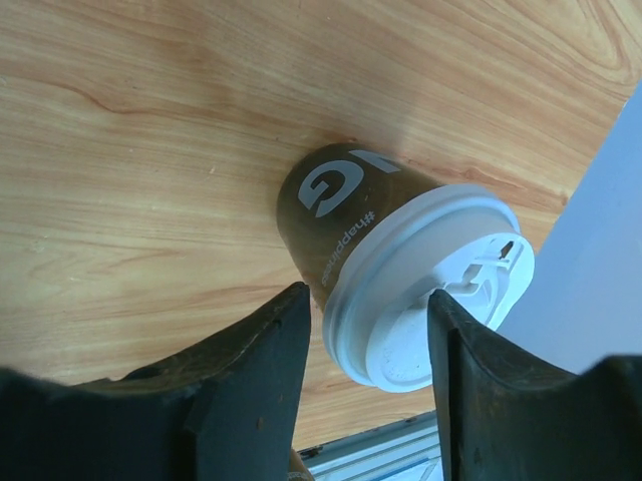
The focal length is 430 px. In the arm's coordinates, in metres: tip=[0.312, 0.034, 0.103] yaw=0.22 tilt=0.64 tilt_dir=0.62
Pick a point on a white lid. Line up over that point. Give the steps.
White lid: pixel (446, 245)
Where the gripper would land: (367, 290)
Offset right in the picture ≈ 0.022 m
Offset up in the picture ≈ 0.019 m
Picture right, in the arm's axes = (cos(yaw), sin(yaw)) = (cos(0.22), sin(0.22)) = (0.976, 0.218)
Picture up, in the arm's axes = (-sin(yaw), cos(yaw)) = (-0.218, 0.976)
Move = offset right * picture right + offset up * picture up = 0.022 * (0.976, 0.218) + 0.019 * (-0.218, 0.976) = (0.017, 0.023) m
New position = tip + move = (0.312, 0.034) + (0.017, 0.023) = (0.329, 0.057) m
Distance to move = sqrt(0.017^2 + 0.023^2) = 0.029 m
Lined up to begin with (within 0.02 m)? 0.029 >= 0.02, so no
